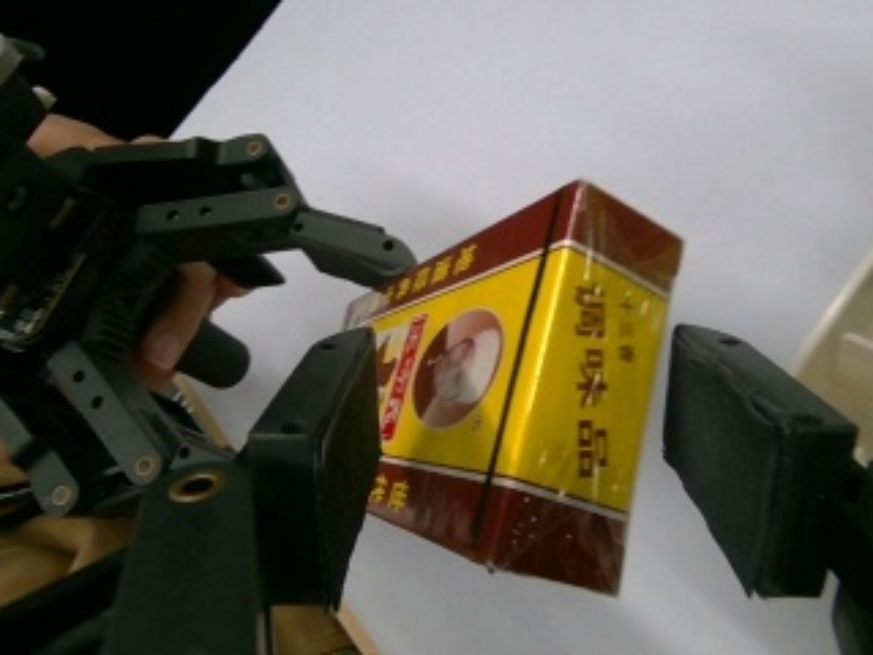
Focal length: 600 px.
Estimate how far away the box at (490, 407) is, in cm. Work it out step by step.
True span ≈ 6.1 cm
Edges: (463, 552), (528, 209)
Span in pixels = √((528 − 463)² + (552 − 209)²) = 349 px
Distance = focal length × true span / span in pixels = 600 × 6.1 / 349 = 10.5 cm
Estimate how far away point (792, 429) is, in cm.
6.7
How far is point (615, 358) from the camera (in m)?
0.098
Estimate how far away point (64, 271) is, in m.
0.162
